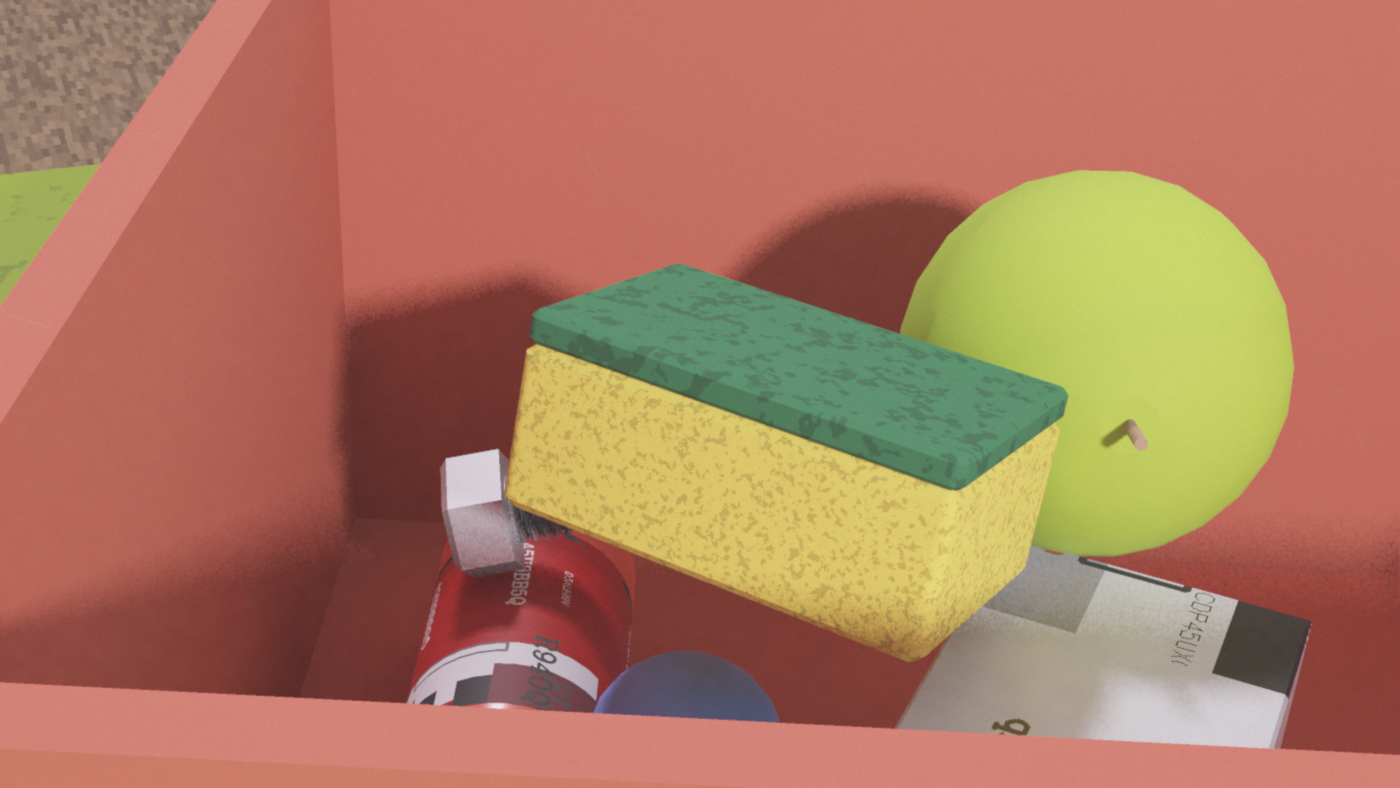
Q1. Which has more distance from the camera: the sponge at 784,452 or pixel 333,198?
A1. pixel 333,198

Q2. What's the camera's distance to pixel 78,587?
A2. around 296 millimeters

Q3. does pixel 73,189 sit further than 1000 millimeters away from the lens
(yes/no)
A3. no

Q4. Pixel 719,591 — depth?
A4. around 517 millimeters

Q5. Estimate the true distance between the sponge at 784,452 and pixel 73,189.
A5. around 461 millimeters

